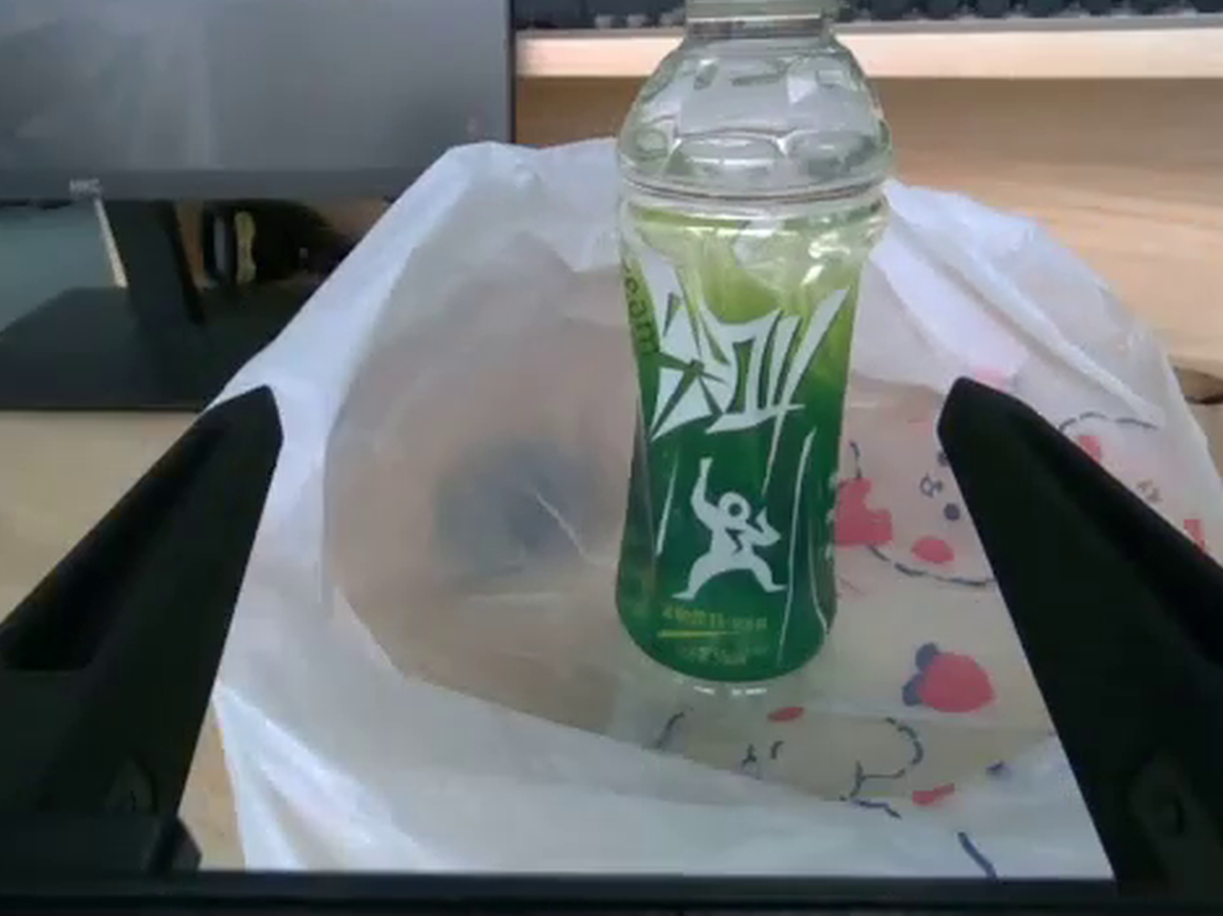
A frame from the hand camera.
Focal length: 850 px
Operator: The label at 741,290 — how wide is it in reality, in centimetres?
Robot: 5.0 centimetres
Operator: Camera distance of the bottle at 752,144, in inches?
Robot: 6.4 inches
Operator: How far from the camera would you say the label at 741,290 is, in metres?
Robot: 0.179 metres
